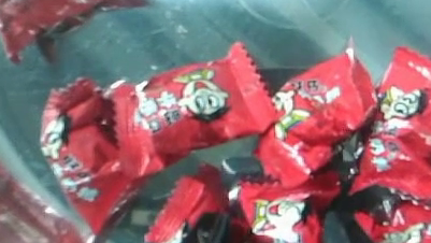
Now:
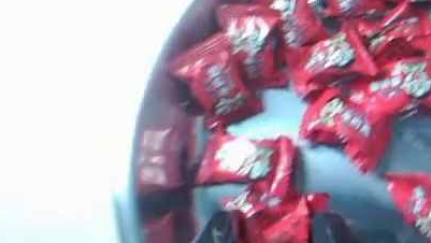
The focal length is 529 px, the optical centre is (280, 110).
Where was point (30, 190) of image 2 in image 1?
out of view
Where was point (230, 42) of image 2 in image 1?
out of view
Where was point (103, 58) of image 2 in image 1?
out of view
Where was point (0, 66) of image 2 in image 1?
out of view
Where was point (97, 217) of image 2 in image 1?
out of view
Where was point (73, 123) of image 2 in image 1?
out of view
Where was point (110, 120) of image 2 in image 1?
out of view
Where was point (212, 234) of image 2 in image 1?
on the gripper
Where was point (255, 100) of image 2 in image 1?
out of view
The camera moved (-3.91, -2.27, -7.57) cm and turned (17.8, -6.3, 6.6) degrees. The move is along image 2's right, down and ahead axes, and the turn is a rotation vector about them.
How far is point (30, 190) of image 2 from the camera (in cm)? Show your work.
Match in image 1: out of view, so can't triangulate
Depth by eye ≈ 26.7 cm
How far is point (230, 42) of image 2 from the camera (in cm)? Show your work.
Match in image 1: out of view, so can't triangulate
Depth by eye ≈ 22.9 cm
